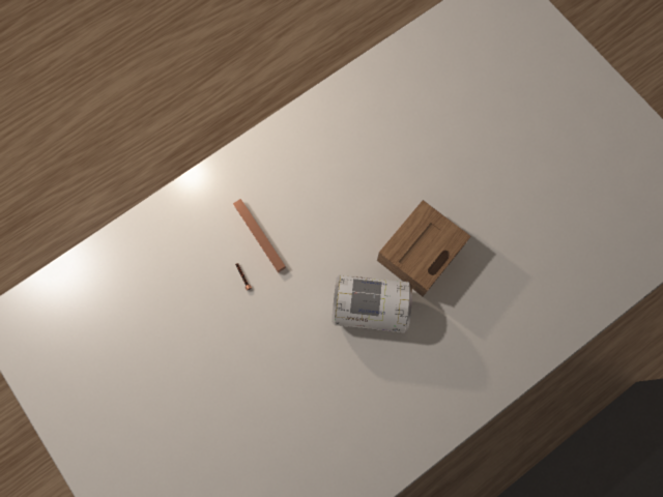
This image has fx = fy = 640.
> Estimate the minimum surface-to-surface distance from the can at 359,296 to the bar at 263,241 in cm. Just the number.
8
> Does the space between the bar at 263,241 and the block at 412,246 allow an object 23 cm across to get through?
no
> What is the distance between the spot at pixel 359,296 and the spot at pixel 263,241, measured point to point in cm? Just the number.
18
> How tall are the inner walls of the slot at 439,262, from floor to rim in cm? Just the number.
2
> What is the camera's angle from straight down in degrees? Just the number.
15
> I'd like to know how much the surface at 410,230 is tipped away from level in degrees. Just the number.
0
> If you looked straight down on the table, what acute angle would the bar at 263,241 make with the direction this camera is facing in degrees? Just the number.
31
